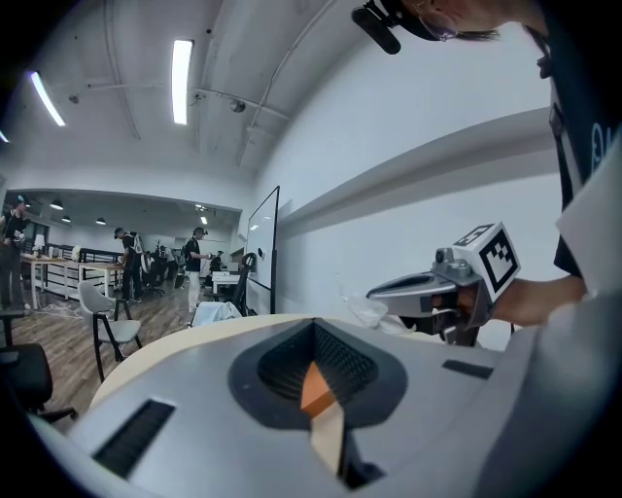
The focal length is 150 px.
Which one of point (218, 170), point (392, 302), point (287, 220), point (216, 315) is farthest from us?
point (218, 170)

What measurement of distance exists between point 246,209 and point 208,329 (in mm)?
2840

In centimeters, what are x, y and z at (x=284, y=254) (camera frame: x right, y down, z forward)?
(-31.8, 6.4, 165.0)

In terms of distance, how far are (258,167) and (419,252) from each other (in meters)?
3.369

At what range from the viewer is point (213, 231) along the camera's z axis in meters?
4.374

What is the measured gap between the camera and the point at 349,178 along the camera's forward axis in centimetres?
70.9

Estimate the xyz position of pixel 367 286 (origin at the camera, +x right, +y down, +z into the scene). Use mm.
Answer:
(299, 203, 748)

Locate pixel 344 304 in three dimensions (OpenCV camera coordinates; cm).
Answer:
(20.2, 35.1, 87.0)

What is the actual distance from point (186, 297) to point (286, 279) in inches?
139.66

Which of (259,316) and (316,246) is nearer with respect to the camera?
(259,316)

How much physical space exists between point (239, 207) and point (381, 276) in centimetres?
301.5

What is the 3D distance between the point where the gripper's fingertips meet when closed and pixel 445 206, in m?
0.667

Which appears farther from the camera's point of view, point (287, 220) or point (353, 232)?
point (287, 220)

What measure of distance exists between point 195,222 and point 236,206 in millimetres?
2360

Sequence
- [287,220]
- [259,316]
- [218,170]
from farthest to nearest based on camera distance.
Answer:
[218,170], [287,220], [259,316]

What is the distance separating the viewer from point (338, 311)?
90.6 centimetres

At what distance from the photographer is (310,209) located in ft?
3.763

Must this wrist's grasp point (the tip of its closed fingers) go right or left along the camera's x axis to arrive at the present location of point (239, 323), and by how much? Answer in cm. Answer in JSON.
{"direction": "left", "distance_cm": 36.6}

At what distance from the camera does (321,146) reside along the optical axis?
96.7cm

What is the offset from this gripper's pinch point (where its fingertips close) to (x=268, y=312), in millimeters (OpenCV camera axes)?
(-629, 864, 1846)

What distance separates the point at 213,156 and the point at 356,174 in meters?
3.345

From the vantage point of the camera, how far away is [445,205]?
1.496ft

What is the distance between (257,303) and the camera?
7.977ft

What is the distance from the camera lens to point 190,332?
44.7cm

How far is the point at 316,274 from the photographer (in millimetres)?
1134

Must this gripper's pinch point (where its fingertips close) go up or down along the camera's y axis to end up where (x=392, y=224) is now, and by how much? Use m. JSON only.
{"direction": "up", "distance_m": 0.174}

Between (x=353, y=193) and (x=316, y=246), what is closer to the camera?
(x=353, y=193)
